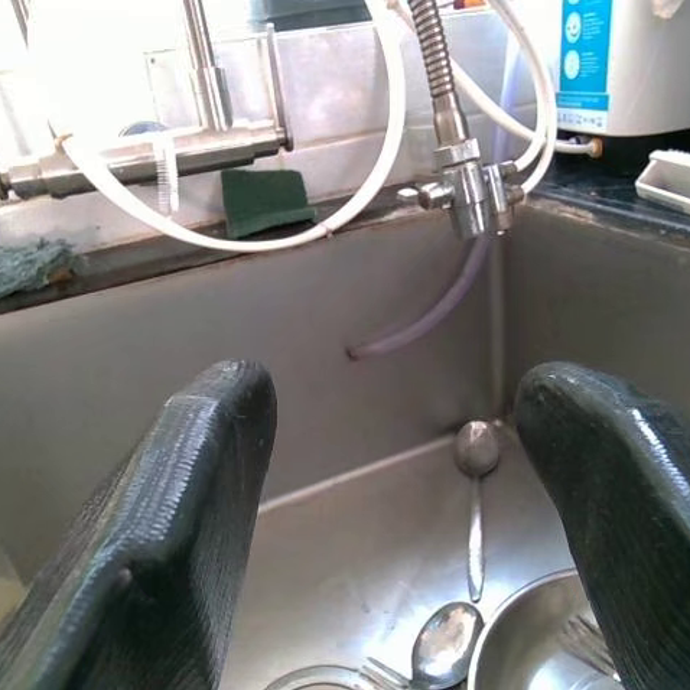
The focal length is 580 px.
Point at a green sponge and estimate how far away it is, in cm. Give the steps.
Position in the image: (264, 201)
Endpoints: (224, 205), (305, 194)
Apparent size = √((305 - 224)² + (205 - 194)²) = 82 px
Physical size ≈ 6.1 cm
Distance from the camera = focal length · physical size / apparent size = 580 · 6.1 / 82 = 43.1 cm
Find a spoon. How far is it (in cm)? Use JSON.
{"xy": [477, 440], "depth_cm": 49.3}
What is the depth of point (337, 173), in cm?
46.1
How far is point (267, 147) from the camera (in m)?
0.398
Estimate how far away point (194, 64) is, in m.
0.369
